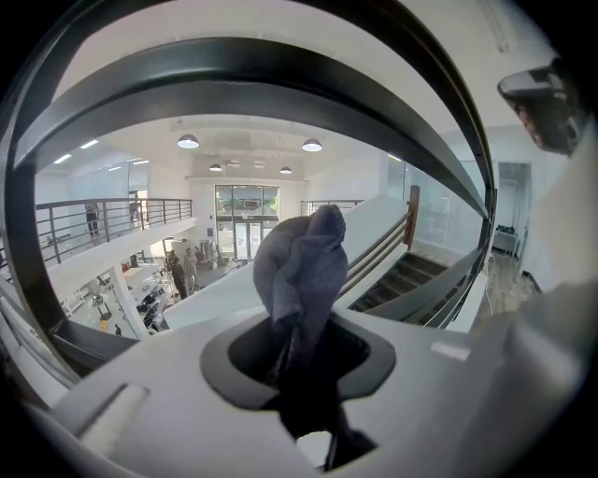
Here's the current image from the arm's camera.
<question>Estimate the camera's range to the spot at pixel 252,178. (in centimetres)</question>
<answer>489</answer>
<question>Estimate the camera's range to the spot at pixel 297,187. (in centimetres)</question>
<answer>571</answer>
<question>Estimate the camera's range to the spot at pixel 383,189. (in centimetres)</question>
<answer>237</answer>
<question>Estimate the camera's range to the spot at pixel 172,231. (in centimetres)</question>
<answer>309</answer>
<question>Estimate the camera's range to the spot at pixel 308,157. (in centimetres)</question>
<answer>483</answer>
